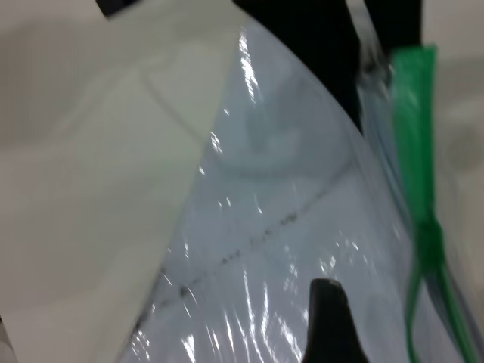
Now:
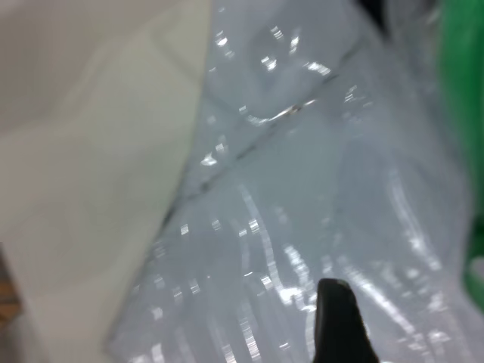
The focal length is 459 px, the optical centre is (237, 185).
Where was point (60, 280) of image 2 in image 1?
[41, 295]
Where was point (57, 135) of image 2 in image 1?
[49, 149]
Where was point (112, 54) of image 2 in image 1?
[112, 73]
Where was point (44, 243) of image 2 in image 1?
[27, 256]
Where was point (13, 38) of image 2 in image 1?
[12, 52]
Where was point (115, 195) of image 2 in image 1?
[106, 210]
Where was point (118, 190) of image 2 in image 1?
[109, 206]
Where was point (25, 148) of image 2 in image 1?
[15, 160]
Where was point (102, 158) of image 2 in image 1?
[95, 173]
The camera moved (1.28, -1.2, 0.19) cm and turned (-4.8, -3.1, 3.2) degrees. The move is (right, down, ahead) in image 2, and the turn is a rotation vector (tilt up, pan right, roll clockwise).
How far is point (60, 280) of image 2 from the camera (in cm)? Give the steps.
Match in image 1: (41, 295)
Lens distortion: small
Corrected for the turn = (41, 295) rotated by (4.8, 3.1, -3.2) degrees = (78, 263)
Shift in x = 78 − 60 = 18 px
Pixels from centre = 78 − 237 = -159 px
Depth = (focal length × move right − pixels from centre × move ahead) ÷ shift = (459 × 1.28 − (-159) × 0.19) ÷ 18 = (587.52 − (-30.21)) ÷ 18 = 617.73 ÷ 18 = 34.3 cm
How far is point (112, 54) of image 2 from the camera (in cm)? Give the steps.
Match in image 1: (112, 73)
Lens distortion: small
Corrected for the turn = (112, 73) rotated by (4.8, 3.1, -3.2) degrees = (129, 40)
Shift in x = 129 − 112 = 17 px
Pixels from centre = 129 − 237 = -108 px
Depth = (focal length × move right − pixels from centre × move ahead) ÷ shift = (459 × 1.28 − (-108) × 0.19) ÷ 17 = (587.52 − (-20.52)) ÷ 17 = 608.04 ÷ 17 = 35.8 cm
